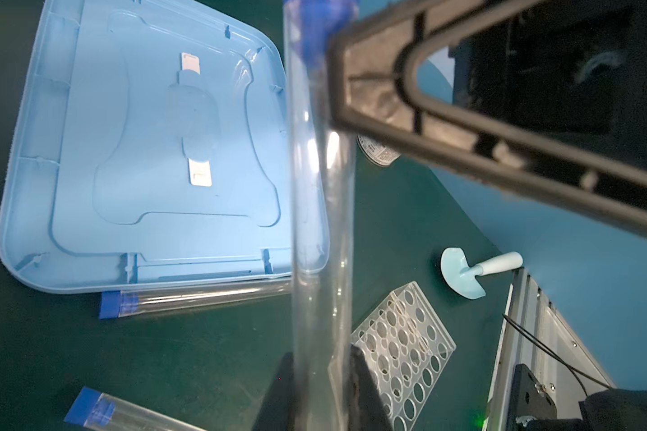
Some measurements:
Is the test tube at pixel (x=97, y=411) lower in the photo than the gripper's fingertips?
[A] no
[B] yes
[B] yes
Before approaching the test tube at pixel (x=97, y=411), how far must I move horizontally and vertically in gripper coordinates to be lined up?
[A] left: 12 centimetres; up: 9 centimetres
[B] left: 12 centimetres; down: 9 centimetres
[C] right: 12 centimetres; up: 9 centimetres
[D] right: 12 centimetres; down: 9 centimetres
[B] left: 12 centimetres; down: 9 centimetres
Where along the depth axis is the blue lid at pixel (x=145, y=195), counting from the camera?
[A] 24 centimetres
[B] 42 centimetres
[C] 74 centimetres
[A] 24 centimetres
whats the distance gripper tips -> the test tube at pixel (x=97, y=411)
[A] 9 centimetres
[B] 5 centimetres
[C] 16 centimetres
[C] 16 centimetres
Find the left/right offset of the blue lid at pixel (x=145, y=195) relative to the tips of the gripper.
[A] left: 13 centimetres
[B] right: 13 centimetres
[A] left: 13 centimetres
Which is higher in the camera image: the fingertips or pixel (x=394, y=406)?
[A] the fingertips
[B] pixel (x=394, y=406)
[A] the fingertips
